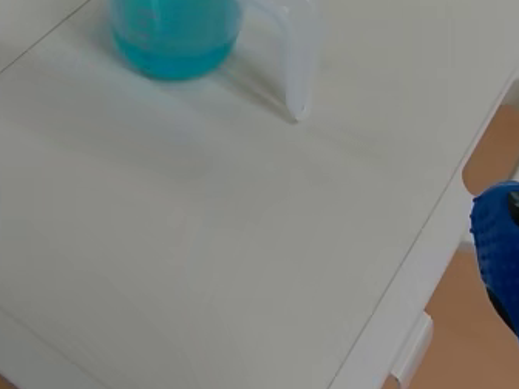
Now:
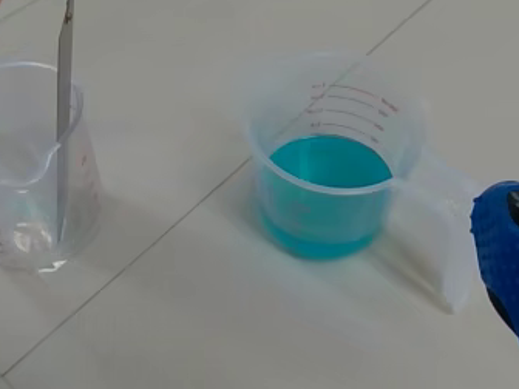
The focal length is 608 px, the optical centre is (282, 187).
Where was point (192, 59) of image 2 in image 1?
out of view
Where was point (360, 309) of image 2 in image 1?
[212, 122]
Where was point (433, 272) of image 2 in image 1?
[279, 89]
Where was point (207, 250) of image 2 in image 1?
[61, 74]
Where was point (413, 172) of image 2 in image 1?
out of view
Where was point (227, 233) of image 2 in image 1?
[81, 59]
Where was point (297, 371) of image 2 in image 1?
[153, 176]
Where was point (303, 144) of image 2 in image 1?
out of view
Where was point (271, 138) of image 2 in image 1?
out of view
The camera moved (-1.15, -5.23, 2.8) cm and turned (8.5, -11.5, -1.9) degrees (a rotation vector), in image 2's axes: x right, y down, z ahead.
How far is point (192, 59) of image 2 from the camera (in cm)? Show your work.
In image 1: out of view, so can't triangulate
Depth ≈ 45.9 cm
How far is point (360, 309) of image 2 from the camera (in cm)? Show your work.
In image 1: (212, 122)
Lens distortion: small
Without the rotation = (212, 122) rotated by (-8.5, 11.5, 1.9) degrees = (335, 213)
Disparity in y = 213 - 309 = -96 px
Pixels from centre = 213 - 187 = 26 px
Depth = (focal length × move down - pixels from centre × move ahead) / disparity = (608 × (-5.23) - 26 × 2.8) / (-96) = (-3179.84 - 72.8) / (-96) = -3252.64 / (-96) = 33.9 cm
